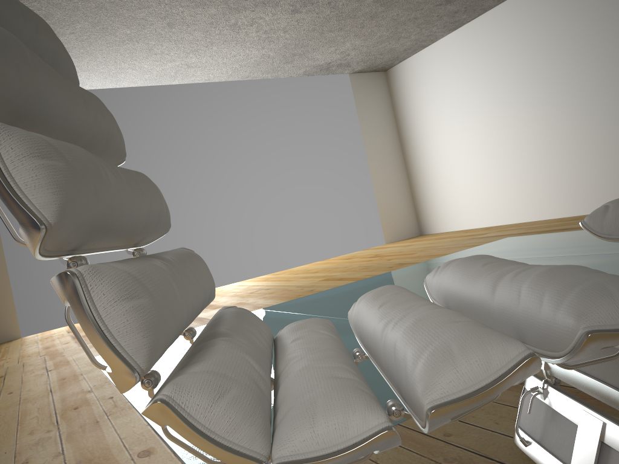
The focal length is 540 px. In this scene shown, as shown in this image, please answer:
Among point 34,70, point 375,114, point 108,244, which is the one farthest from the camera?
point 375,114

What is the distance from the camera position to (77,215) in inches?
21.1

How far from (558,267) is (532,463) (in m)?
0.51

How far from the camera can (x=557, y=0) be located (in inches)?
212

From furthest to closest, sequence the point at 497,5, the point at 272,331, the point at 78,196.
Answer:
1. the point at 497,5
2. the point at 272,331
3. the point at 78,196

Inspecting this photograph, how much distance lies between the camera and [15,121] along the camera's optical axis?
62 cm

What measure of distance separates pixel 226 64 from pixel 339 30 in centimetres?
132

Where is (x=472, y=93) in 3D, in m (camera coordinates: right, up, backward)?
(1.98, 1.49, -6.52)

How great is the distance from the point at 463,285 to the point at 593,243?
3.06 m

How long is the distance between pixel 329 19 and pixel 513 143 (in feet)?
8.36

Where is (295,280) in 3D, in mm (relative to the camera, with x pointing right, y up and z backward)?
(-137, -623, -5160)

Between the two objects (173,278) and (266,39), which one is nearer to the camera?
(173,278)

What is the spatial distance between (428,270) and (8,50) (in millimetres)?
3507

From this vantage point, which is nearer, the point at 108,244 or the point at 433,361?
the point at 433,361

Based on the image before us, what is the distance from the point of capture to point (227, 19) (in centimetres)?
480

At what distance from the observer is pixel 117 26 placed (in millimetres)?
4455

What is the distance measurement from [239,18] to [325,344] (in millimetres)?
4557

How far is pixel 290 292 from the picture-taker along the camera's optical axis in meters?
4.33

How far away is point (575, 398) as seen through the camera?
891 millimetres

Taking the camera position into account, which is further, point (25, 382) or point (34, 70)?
point (25, 382)

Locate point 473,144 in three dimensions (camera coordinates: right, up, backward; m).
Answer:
(2.03, 0.89, -6.64)

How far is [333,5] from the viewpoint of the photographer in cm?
500

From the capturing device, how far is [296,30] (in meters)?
5.42
